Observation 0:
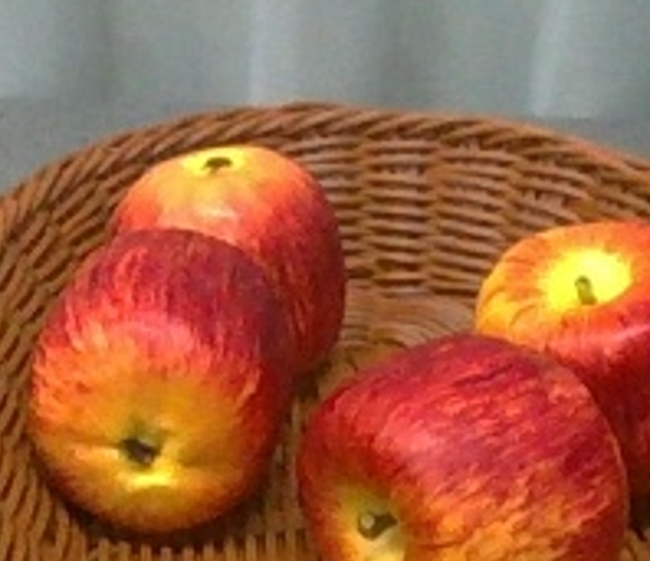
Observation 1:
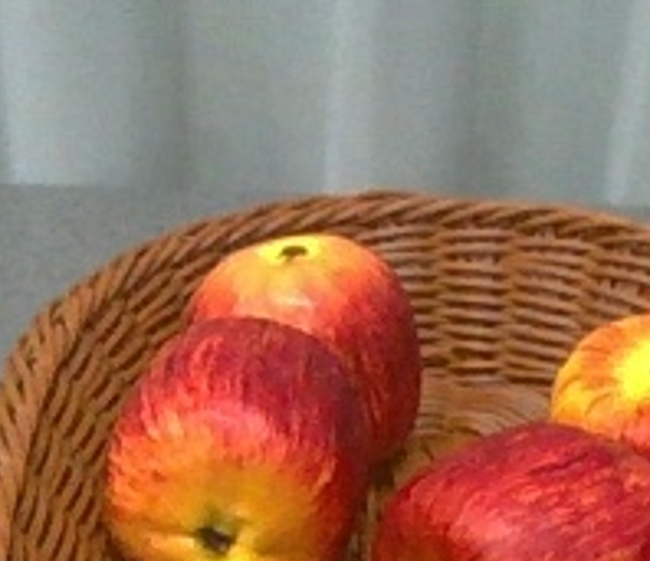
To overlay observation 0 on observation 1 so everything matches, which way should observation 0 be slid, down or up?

down

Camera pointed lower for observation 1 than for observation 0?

no

